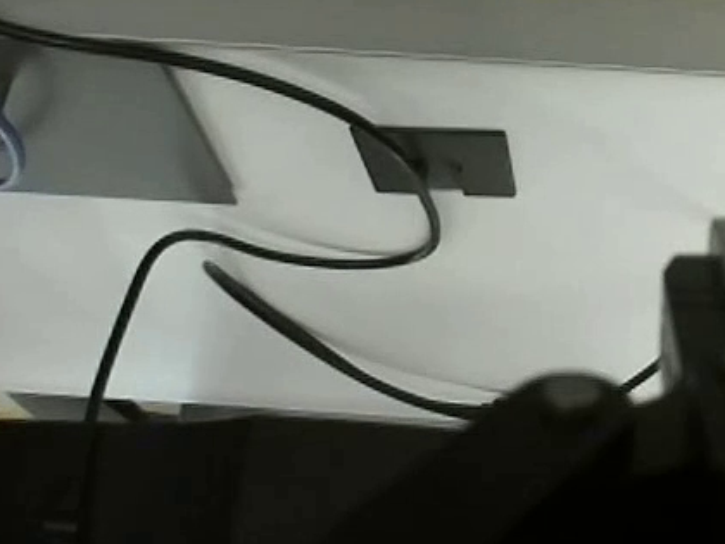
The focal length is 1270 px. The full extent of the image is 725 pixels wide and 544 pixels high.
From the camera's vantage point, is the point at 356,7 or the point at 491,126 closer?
the point at 356,7

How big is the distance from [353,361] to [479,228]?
269mm

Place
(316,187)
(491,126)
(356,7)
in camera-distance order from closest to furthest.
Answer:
(356,7)
(491,126)
(316,187)

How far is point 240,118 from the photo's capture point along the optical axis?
23.87 inches

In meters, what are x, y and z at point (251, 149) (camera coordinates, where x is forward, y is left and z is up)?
(0.641, 0.054, 0.061)

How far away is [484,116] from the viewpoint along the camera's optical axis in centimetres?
57.0

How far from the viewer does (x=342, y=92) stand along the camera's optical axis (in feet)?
1.855

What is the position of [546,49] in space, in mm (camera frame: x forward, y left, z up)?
(520, -76, 93)

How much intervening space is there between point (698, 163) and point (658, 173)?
0.024 metres

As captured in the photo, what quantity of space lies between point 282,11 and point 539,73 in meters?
0.111

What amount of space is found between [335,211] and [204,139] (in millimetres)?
97

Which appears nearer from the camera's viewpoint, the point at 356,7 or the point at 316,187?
the point at 356,7

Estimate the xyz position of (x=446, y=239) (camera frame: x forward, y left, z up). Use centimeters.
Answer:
(71.3, -4.7, 1.9)

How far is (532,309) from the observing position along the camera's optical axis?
80.1 cm

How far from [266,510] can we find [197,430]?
0.055m

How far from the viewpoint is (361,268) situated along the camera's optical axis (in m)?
0.773

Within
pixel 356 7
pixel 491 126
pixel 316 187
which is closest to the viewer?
pixel 356 7

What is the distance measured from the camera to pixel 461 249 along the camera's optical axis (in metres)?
0.726

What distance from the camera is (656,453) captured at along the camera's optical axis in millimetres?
120

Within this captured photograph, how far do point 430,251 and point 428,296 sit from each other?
88mm

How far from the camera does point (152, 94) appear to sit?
585mm

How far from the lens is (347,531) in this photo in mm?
106
